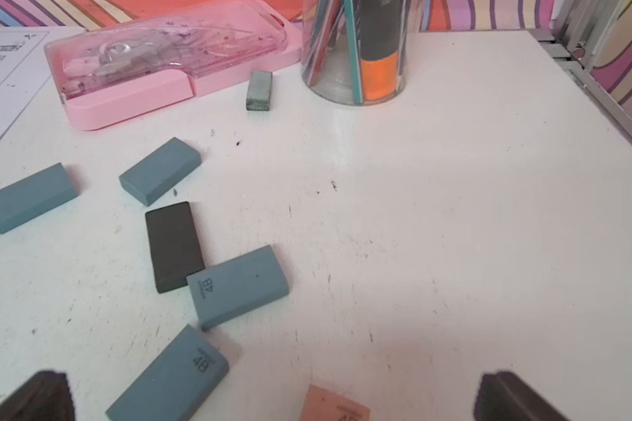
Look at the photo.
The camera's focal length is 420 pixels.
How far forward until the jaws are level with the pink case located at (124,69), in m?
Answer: The pink case located at (124,69) is 0.260 metres ahead.
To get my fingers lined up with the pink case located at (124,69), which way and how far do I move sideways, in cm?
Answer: From here, 12.7 centimetres left.
